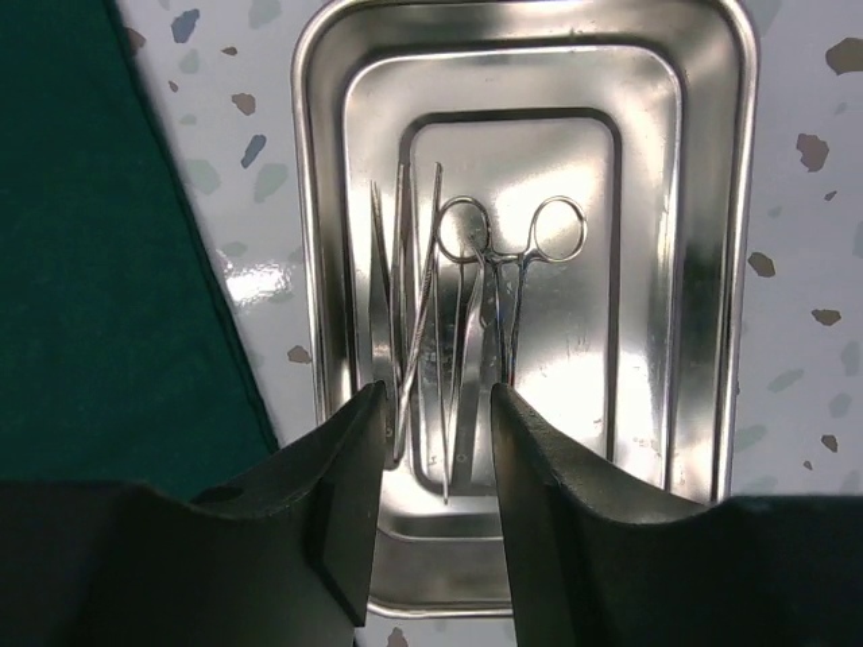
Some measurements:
Which would be closer to the fingertips, the green cloth at (127, 383) or the small shiny rectangular steel tray at (607, 104)?
Answer:
The small shiny rectangular steel tray.
